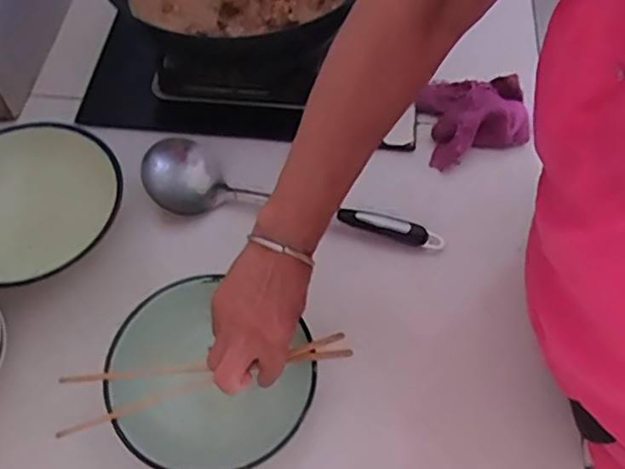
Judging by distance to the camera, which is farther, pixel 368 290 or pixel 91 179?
pixel 368 290

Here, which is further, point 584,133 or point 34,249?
point 34,249

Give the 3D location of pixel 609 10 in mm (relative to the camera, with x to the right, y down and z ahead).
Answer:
(138, -104, 289)

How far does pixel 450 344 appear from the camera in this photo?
771 millimetres

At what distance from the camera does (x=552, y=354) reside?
406 millimetres

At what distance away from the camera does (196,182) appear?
0.692m

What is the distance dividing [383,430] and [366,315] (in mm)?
137

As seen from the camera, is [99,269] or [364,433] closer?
[99,269]

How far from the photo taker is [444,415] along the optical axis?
0.746 metres

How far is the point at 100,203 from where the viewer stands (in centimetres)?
69.9

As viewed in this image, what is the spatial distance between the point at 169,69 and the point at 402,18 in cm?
44.8

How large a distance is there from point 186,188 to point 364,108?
0.304 metres

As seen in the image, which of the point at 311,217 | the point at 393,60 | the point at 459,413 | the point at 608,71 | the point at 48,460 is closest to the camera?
the point at 608,71

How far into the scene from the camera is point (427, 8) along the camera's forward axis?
40.6 centimetres

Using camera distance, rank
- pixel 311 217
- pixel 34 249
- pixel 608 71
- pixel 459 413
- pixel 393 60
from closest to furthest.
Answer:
pixel 608 71 < pixel 393 60 < pixel 311 217 < pixel 34 249 < pixel 459 413

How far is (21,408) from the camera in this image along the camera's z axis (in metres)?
0.569

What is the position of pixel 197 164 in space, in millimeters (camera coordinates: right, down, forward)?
(-128, -78, 692)

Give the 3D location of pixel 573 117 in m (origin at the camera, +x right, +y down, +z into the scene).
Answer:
(0.135, -0.061, 0.322)

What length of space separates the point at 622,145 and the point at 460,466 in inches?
20.91

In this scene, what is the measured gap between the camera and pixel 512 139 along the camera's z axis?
0.724m

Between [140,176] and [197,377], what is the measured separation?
239 mm

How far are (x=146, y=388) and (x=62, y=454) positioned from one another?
0.131m

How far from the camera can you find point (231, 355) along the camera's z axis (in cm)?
48.3
